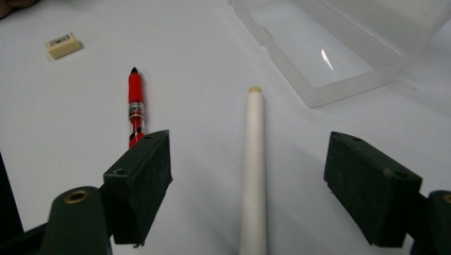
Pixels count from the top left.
Q: In image pixels, stepping by dx = x of the small cream eraser near (63,45) minus x of the red pen near (135,108) moves you which way, left or right?
A: Left
Q: Which direction word would guide someone correctly about where the white pen near (254,170) is relative to the red pen near (135,108), left or right?
A: Right
Q: If the arm was aimed at the white pen near (254,170) but stopped at the small cream eraser near (63,45), on which side of its target did it miss, right or left?
A: Left
